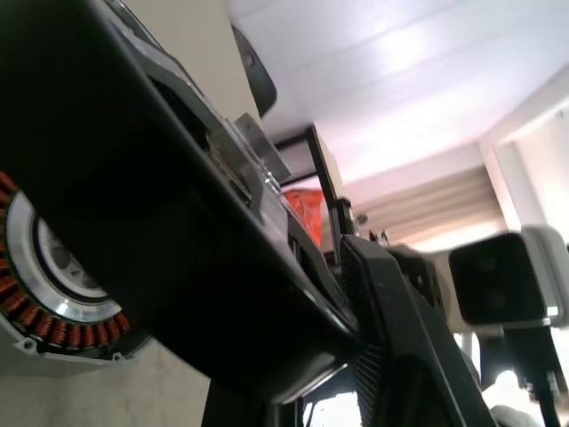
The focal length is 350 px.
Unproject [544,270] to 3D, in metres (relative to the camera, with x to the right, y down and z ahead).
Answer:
(0.108, 0.022, 0.141)

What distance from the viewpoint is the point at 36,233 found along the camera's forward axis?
122 millimetres

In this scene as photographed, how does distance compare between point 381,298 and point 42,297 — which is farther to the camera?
point 42,297

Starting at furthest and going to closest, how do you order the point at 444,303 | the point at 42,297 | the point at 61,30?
the point at 444,303, the point at 42,297, the point at 61,30

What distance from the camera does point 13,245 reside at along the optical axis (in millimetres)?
114

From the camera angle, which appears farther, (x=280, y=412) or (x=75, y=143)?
(x=280, y=412)

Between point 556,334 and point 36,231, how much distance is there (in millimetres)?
211

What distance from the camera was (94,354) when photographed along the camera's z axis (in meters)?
0.14

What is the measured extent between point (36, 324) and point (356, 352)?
0.368 ft

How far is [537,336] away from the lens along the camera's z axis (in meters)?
0.15

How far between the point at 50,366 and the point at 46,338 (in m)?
0.02

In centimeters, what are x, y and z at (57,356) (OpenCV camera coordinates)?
(-8.0, 4.9, 12.1)

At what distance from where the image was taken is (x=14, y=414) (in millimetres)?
116

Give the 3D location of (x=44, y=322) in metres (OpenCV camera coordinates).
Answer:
(-0.082, 0.036, 0.119)

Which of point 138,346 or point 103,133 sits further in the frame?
point 138,346

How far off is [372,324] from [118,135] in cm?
5.1

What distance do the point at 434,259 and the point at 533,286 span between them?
4.5 cm

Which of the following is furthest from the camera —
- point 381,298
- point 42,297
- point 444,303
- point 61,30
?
point 444,303

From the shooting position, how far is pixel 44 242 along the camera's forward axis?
12.3 centimetres

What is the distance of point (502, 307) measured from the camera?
0.489 feet

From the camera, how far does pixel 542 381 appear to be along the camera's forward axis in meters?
0.15

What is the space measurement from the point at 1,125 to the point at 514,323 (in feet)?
0.59

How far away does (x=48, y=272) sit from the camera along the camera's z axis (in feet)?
0.40
